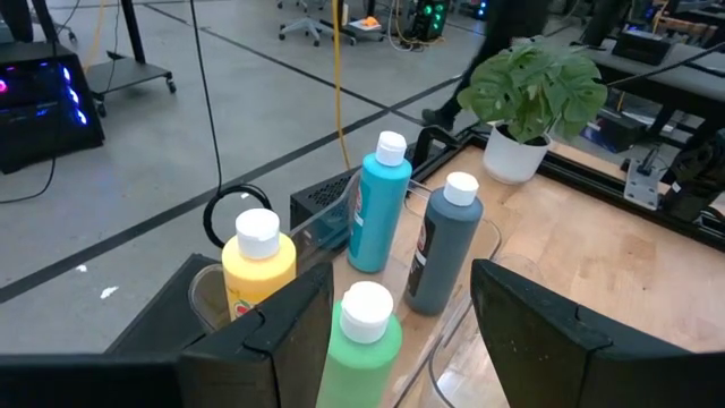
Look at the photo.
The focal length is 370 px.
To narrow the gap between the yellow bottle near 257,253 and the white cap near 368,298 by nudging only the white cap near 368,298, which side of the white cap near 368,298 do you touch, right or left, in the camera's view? right
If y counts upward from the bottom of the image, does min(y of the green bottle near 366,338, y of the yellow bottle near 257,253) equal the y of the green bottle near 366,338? yes
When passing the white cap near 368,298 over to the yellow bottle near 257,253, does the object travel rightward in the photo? no
